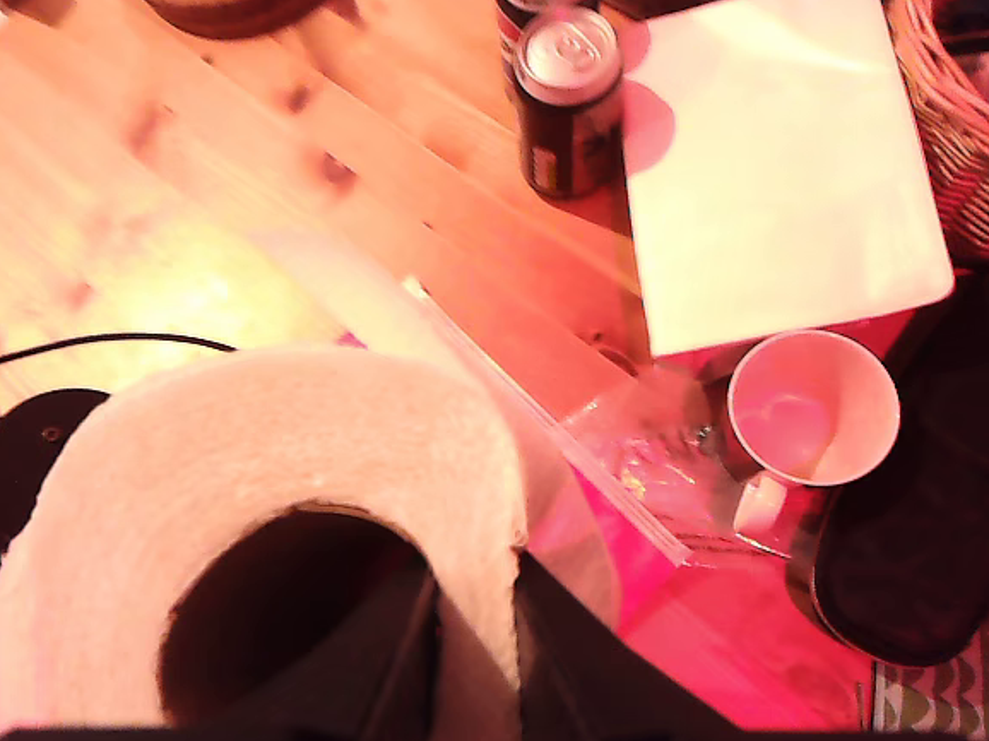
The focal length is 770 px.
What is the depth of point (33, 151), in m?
0.611
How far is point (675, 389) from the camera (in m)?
0.489
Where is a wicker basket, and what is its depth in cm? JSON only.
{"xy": [953, 115], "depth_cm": 39.7}
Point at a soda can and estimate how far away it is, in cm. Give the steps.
Location: (567, 67)
Edges: (515, 102), (621, 102)
Span in pixels = 621 − 515 = 106 px
Physical span ≈ 6.2 cm
Distance = focal length × physical span / span in pixels = 770 × 6.2 / 106 = 45.0 cm
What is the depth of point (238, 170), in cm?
58.1
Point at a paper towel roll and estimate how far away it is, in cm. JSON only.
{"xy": [197, 456], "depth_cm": 11.2}
